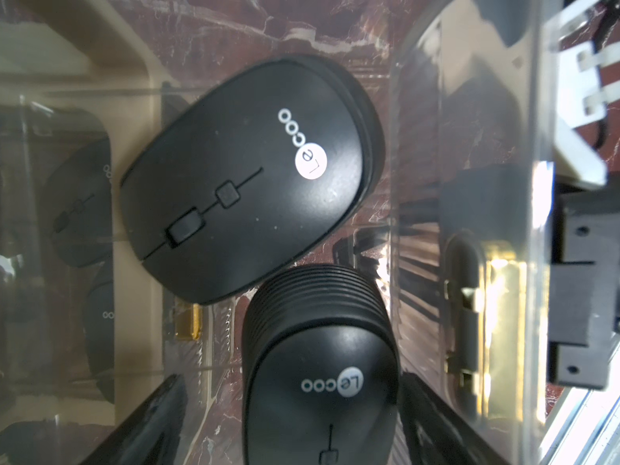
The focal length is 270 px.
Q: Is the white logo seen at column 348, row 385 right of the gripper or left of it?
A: right
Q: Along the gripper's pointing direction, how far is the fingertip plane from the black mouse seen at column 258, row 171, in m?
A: 0.019 metres
